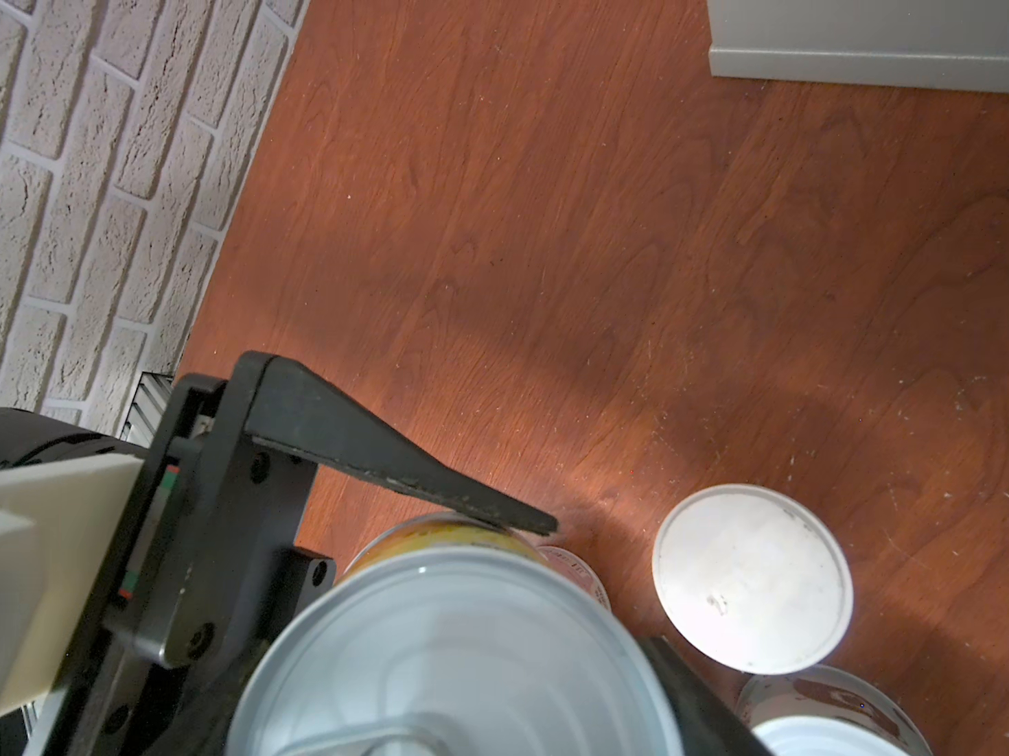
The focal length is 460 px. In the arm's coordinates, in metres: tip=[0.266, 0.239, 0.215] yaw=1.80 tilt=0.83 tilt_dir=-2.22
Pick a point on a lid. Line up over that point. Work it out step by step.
Lid: pixel (447, 678)
Spot straight below the gripper: (447, 665)
Gap right in the image ≈ 0.013 m
Gap up in the image ≈ 0.005 m (measured parallel to the ground, though from here the point appears below the landing spot)
Image right, in the arm's axes = (cos(yaw), sin(yaw)) = (cos(1.80), sin(1.80)) = (-0.227, 0.974)
Image up, in the arm's axes = (-sin(yaw), cos(yaw)) = (-0.974, -0.227)
Move = gap right · image right + gap up · image up = 0.013 · (-0.227, 0.974) + 0.005 · (-0.974, -0.227) = (-0.008, 0.012) m
New position = tip + move = (0.266, 0.239) + (-0.008, 0.012) = (0.258, 0.251) m
Distance to move = √((-0.008)² + 0.012²) = 0.014 m
Lined up already (within 0.02 m)? 0.014 < 0.02, so yes
